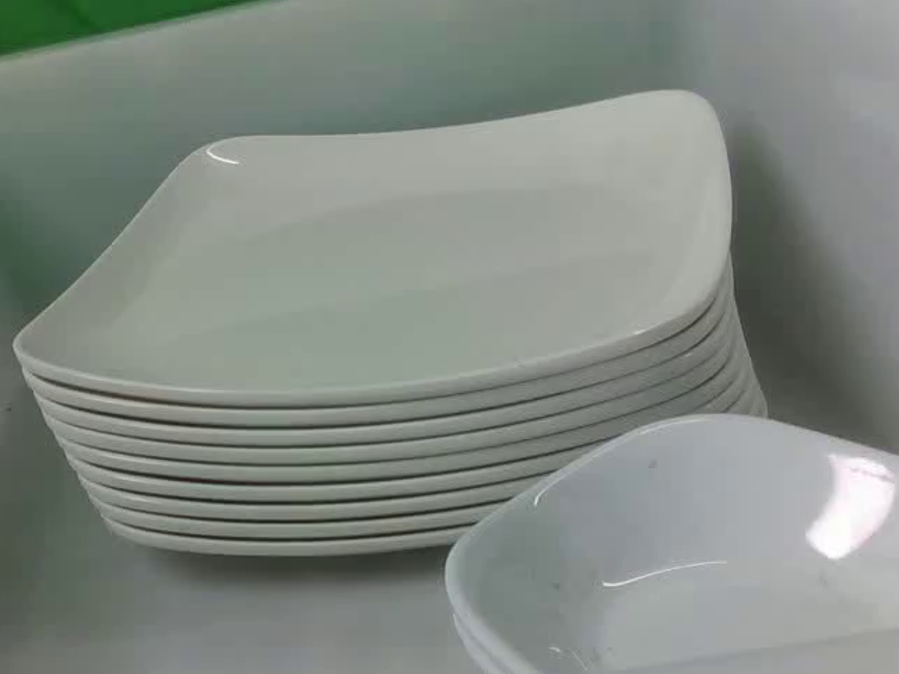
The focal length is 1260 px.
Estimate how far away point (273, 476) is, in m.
0.40
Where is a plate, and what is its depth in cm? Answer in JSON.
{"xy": [353, 267], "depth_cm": 49.1}
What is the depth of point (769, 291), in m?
0.52
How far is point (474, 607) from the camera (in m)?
0.30
